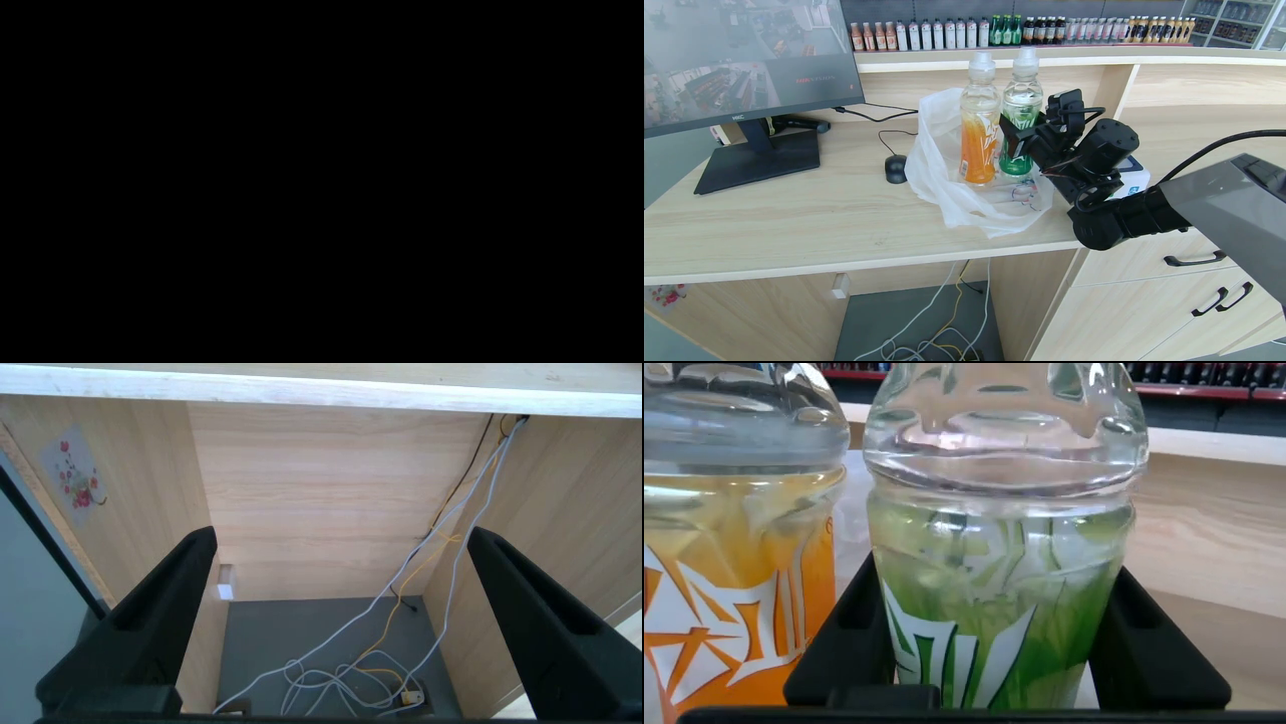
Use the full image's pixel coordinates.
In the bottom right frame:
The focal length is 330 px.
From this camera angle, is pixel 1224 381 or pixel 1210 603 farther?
pixel 1224 381

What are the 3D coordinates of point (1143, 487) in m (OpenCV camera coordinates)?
(0.193, -0.058, 0.362)

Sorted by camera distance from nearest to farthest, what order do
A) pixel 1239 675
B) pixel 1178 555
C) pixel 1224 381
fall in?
1. pixel 1239 675
2. pixel 1178 555
3. pixel 1224 381

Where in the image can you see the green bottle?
(994, 513)

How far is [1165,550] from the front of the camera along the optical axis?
37.4 centimetres

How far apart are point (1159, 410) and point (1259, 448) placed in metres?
1.814

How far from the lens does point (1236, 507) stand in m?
0.339

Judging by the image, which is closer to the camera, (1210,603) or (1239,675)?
(1239,675)

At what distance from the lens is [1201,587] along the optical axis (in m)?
0.371

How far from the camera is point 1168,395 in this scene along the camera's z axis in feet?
5.575

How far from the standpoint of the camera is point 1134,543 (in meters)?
0.390

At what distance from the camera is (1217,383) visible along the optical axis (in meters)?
1.546

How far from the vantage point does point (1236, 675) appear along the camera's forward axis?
299 millimetres

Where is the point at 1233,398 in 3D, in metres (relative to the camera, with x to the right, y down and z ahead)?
(1.235, -0.663, 1.542)

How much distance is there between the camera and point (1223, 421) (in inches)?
65.11

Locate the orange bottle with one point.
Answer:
(734, 613)

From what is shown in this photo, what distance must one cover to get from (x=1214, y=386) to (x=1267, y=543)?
164.1 cm

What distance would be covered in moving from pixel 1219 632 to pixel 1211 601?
0.034 meters

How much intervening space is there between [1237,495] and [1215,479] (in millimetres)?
28
